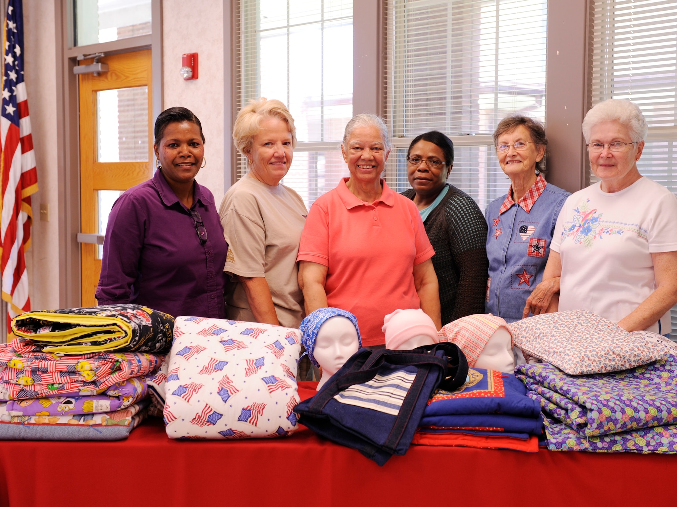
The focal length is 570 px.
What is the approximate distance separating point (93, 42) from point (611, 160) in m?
3.82

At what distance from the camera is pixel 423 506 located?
1.21 m

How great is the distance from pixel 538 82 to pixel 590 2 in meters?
0.37

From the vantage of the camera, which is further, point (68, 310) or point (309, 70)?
point (309, 70)

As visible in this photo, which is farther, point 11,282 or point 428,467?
point 11,282

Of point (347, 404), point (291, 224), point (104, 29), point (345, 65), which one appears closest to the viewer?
point (347, 404)

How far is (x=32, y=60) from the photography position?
4468mm

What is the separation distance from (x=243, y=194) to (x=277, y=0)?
1.95 metres

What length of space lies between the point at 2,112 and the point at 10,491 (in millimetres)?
3683

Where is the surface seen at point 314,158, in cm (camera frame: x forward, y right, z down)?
(336, -14, -56)

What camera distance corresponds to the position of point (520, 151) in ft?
7.25

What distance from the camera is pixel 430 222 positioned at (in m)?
2.29

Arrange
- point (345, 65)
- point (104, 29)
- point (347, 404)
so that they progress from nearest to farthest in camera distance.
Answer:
point (347, 404), point (345, 65), point (104, 29)

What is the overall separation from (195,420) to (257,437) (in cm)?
14

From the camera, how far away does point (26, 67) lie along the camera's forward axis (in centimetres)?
451

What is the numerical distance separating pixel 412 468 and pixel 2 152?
13.4ft

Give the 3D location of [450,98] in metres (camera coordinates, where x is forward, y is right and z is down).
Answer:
(2.85, 0.56, -0.78)

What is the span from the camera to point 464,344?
4.69 ft

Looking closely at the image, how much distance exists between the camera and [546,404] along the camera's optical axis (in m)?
1.22

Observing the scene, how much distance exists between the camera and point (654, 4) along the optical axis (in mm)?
2304

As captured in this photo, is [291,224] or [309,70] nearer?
[291,224]

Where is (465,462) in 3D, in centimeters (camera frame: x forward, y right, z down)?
(119, 27, 44)

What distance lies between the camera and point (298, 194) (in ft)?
7.37
